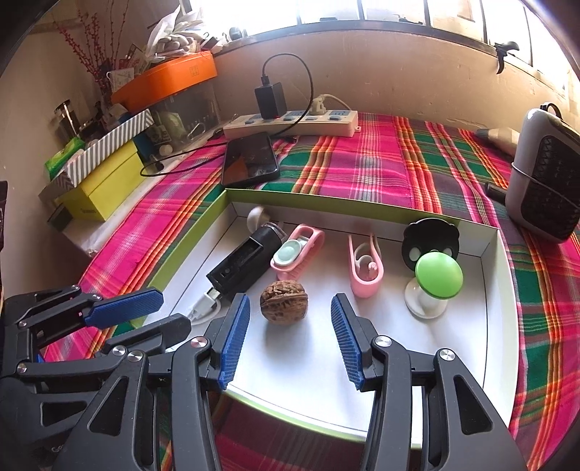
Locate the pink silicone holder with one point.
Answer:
[364, 270]

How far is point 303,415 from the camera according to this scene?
100 millimetres

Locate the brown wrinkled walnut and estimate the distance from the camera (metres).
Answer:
[283, 301], 0.128 metres

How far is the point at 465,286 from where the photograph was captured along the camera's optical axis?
0.126 metres

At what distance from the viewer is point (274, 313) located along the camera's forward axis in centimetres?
12.9

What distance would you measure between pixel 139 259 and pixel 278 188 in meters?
0.181

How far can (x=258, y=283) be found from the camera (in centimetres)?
16.7

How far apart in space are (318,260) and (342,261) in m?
0.018

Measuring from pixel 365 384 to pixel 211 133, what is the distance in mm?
557

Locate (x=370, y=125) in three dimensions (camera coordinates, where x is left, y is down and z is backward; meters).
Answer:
(-0.148, -0.213, -0.345)

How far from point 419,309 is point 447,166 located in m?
0.221

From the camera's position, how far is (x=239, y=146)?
1.089 feet

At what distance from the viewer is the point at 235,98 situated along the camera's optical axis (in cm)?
47.9

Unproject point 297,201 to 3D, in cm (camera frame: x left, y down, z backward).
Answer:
(-0.8, -3.4, -17.9)

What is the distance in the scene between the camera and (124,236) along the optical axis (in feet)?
0.838

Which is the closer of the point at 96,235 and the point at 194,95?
the point at 96,235

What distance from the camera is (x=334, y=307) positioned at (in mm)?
113

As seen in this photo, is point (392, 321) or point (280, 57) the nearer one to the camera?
point (392, 321)

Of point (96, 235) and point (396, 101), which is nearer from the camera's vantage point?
point (96, 235)
